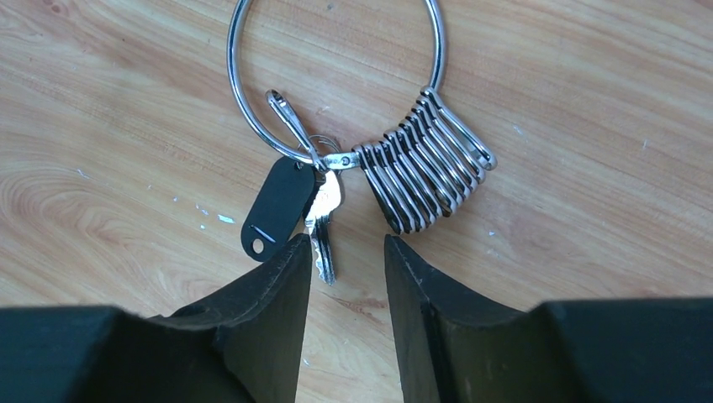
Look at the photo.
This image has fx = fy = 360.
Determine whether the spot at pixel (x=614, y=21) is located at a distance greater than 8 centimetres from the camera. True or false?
True.
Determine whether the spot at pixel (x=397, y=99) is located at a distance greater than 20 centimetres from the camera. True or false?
False.
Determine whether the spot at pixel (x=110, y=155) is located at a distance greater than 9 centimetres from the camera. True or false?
True.
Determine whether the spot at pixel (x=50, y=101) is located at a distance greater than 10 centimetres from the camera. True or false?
True.
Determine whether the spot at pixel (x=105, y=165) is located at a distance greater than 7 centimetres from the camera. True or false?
True.
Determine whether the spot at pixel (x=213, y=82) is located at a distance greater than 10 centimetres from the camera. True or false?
True.
